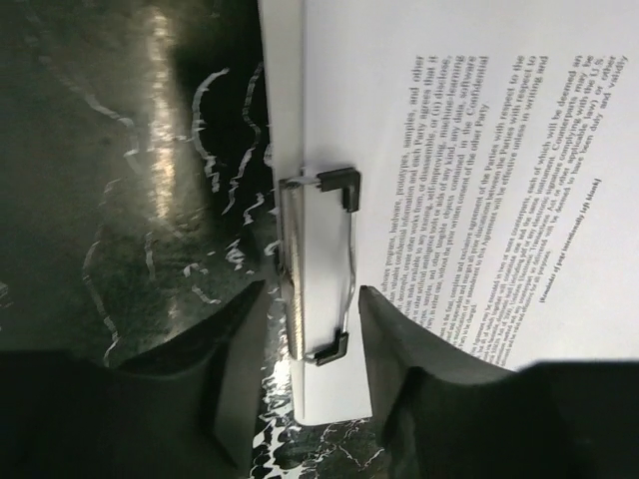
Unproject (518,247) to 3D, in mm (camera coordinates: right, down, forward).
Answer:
(90, 2, 176)

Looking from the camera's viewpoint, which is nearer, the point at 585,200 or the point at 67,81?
the point at 67,81

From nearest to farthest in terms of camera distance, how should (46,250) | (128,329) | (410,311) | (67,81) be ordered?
(67,81), (46,250), (128,329), (410,311)

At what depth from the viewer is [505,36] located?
0.401 ft

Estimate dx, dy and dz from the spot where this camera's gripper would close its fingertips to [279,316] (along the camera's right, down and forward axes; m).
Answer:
(-0.017, 0.014, 0.026)

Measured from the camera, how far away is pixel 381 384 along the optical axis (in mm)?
95

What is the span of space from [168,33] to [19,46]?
0.039 m

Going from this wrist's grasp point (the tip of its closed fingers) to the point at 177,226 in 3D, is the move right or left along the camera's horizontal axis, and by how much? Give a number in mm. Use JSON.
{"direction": "left", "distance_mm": 50}

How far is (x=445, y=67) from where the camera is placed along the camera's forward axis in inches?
4.92

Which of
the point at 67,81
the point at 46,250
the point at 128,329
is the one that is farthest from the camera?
the point at 128,329

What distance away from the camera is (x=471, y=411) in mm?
48

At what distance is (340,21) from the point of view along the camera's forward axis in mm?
112

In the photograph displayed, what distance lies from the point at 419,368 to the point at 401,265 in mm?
101

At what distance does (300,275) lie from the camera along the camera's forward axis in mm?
162

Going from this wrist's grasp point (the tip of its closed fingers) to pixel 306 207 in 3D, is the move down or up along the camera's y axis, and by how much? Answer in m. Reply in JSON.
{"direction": "up", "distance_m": 0.033}

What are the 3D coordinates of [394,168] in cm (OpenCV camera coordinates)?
(2.7, -2.8, 14.3)

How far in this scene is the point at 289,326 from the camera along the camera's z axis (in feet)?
0.582

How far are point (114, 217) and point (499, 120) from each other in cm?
14.1

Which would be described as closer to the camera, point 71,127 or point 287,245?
point 71,127

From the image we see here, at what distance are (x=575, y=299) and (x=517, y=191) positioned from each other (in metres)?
0.087

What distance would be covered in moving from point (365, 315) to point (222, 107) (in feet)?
0.263

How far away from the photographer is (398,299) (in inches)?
7.15

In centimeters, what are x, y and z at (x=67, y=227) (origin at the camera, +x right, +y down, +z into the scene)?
(-8.8, -0.6, 13.3)

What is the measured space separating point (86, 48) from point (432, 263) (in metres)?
0.146

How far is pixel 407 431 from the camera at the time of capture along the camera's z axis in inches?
2.71

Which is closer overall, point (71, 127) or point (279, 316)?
point (71, 127)

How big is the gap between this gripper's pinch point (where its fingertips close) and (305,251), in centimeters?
1.8
